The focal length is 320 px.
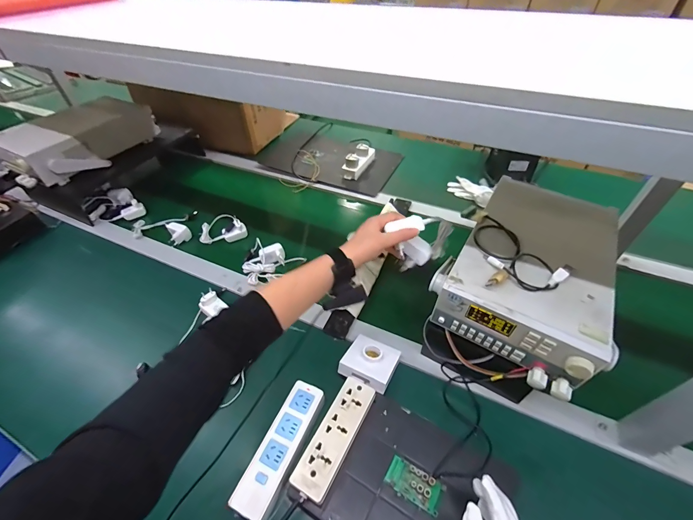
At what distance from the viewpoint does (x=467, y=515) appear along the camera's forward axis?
0.346 metres

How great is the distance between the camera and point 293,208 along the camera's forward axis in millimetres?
1364

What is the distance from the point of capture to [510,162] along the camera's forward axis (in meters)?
0.938

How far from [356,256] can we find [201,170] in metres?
0.904

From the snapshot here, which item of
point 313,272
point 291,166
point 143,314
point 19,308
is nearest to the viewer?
point 313,272

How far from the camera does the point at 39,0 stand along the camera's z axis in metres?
0.660

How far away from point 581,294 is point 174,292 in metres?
1.018

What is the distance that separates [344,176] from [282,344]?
0.600 m

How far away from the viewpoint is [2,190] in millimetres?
1002

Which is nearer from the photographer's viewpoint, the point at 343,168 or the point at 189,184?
the point at 343,168

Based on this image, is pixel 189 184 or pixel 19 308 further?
pixel 189 184

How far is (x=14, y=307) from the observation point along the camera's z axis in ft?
2.502

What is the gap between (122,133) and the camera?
932 millimetres

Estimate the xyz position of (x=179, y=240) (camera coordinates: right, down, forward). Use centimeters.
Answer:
(-44.1, -5.1, 83.4)

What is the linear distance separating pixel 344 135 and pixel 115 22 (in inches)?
32.30

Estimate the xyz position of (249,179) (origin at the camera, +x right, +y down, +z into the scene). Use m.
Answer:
(-0.377, -0.311, 1.223)

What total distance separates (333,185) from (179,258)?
0.498 metres

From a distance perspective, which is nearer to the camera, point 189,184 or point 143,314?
point 143,314

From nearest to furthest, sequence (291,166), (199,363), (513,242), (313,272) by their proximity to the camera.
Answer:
(199,363), (313,272), (513,242), (291,166)

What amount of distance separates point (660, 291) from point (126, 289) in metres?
1.335

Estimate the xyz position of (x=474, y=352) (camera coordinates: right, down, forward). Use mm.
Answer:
(202, 146, 500)

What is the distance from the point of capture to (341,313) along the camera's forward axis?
0.665 metres

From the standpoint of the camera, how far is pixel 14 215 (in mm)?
824
